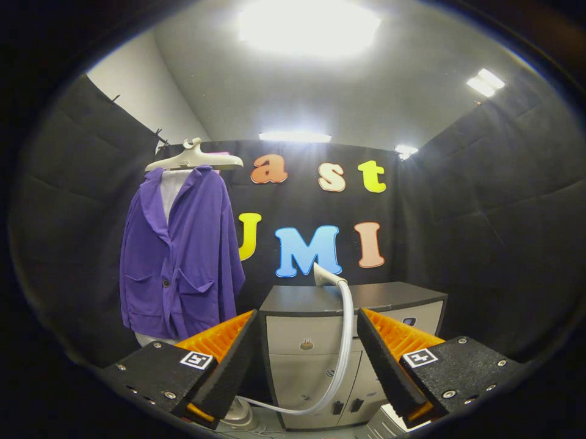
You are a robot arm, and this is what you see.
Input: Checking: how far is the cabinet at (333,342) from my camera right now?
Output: 15.9 in.
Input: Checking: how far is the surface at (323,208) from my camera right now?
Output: 45.7 in.
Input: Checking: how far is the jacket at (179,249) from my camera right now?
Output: 17.9 in.
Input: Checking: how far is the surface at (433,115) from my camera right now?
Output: 81.8 in.
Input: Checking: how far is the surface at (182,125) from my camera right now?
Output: 90.8 in.
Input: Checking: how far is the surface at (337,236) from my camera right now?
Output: 43.3 in.
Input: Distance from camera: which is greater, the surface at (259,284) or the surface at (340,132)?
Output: The surface at (340,132).
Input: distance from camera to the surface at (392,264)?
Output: 41.3 in.
